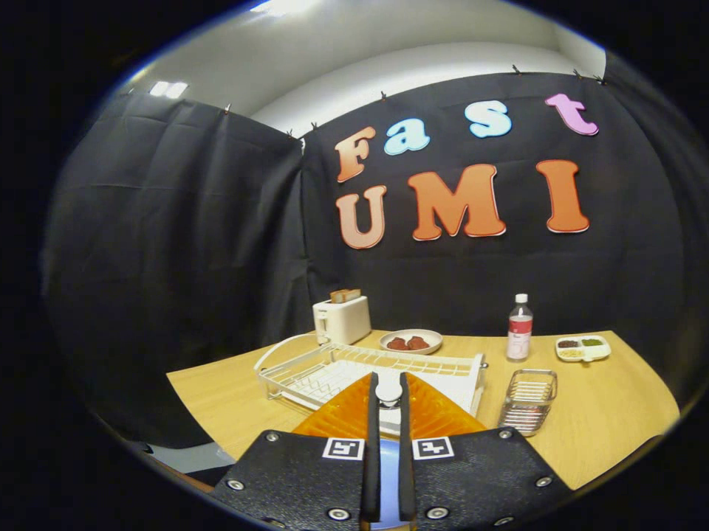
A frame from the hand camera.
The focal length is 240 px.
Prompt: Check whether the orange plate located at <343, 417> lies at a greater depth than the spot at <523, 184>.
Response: no

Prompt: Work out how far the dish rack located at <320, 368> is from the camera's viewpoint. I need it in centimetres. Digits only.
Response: 58.2

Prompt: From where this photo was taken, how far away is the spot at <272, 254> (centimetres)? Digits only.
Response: 116.7

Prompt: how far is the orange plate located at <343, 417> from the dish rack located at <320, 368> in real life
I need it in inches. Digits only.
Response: 21.6

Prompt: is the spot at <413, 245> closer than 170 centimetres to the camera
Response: yes

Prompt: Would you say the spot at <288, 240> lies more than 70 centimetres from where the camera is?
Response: yes

